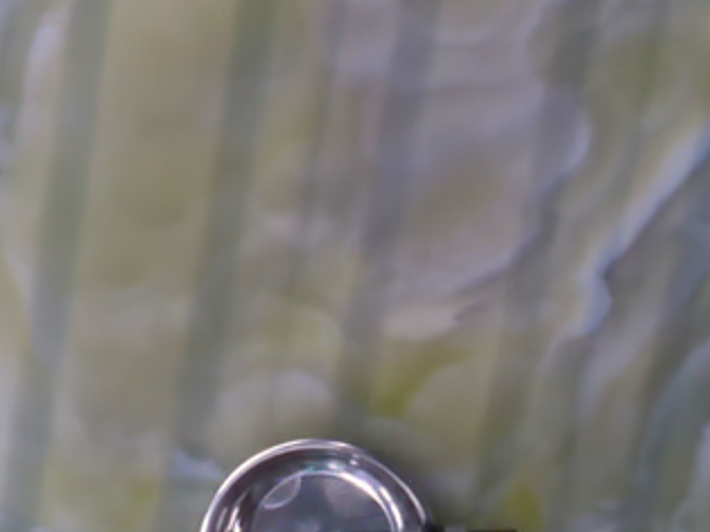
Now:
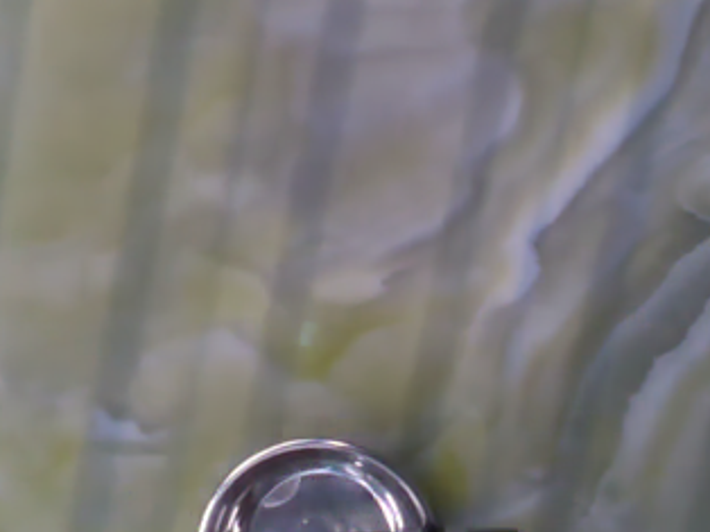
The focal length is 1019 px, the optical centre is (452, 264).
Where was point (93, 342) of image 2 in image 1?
[170, 384]
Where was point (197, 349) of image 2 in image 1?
[272, 388]
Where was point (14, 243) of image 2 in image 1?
[91, 288]
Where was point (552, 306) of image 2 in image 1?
[624, 338]
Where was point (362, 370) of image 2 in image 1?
[436, 405]
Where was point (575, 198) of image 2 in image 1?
[645, 229]
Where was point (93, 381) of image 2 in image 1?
[170, 422]
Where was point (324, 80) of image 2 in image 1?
[393, 119]
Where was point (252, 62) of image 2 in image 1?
[321, 103]
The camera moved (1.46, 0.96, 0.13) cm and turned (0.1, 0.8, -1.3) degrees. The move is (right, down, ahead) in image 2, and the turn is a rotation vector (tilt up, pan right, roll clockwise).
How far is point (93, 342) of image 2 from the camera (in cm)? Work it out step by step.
Same point in image 1: (170, 384)
Lens distortion: small
With the camera's turn undone = (170, 384) rotated by (-0.1, -0.8, 1.3) degrees = (152, 380)
Parallax in x = 152 - 93 = 59 px
Pixels from centre = 152 - 452 = -300 px
Depth = (focal length × move right - pixels from centre × move ahead) / parallax = (1019 × 1.46 - (-300) × 0.13) / 59 = (1487.74 - (-39)) / 59 = 1526.74 / 59 = 25.9 cm
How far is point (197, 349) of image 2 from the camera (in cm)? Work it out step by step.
Same point in image 1: (272, 388)
Lens distortion: small
With the camera's turn undone = (272, 388) rotated by (-0.1, -0.8, 1.3) degrees = (254, 386)
Parallax in x = 254 - 197 = 57 px
Pixels from centre = 254 - 452 = -198 px
Depth = (focal length × move right - pixels from centre × move ahead) / parallax = (1019 × 1.46 - (-198) × 0.13) / 57 = (1487.74 - (-25.74)) / 57 = 1513.48 / 57 = 26.6 cm
